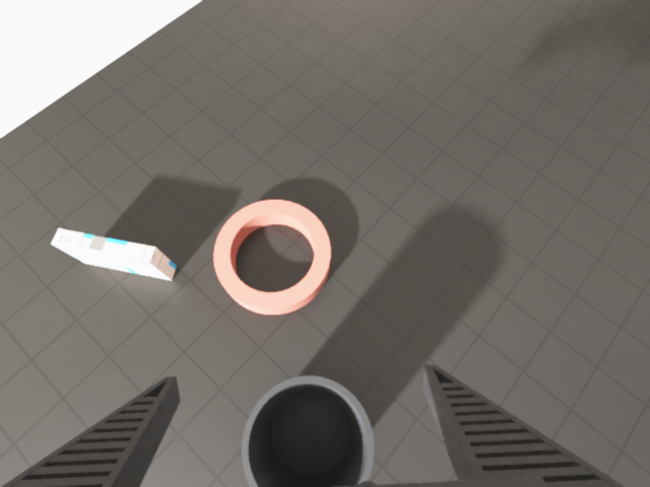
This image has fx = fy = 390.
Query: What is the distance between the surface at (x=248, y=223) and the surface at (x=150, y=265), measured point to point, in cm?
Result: 9.1 cm.
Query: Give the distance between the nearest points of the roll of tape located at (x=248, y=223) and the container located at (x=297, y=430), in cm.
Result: 6.3 cm.
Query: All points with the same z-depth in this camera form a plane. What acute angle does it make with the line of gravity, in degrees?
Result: 69°.
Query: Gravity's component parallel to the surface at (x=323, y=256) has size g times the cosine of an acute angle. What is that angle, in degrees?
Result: 90°.
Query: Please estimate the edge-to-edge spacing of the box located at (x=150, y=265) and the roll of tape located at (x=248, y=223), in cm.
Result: 4.0 cm.
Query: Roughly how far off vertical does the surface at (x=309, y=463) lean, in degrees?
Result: 90°.
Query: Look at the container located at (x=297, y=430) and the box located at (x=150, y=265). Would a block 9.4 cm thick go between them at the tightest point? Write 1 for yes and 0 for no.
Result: 1
